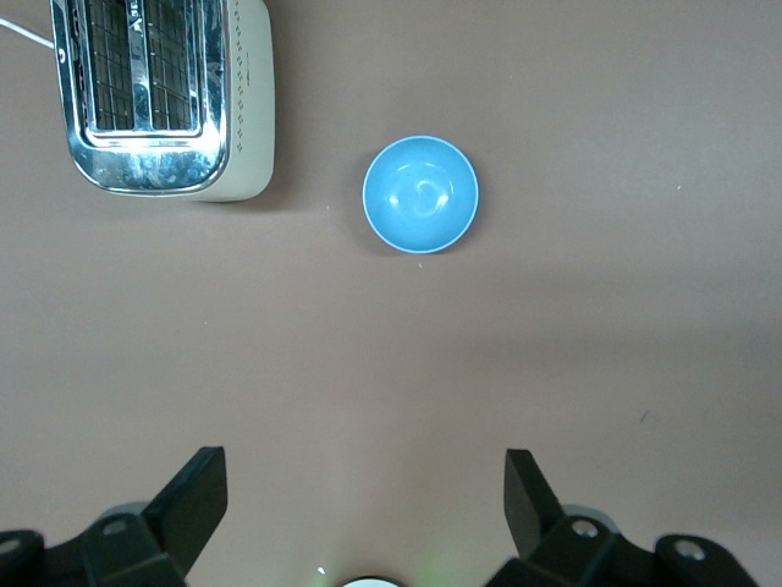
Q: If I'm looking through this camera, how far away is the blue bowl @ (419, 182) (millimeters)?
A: 589 millimeters
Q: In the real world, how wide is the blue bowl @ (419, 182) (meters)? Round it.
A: 0.14 meters
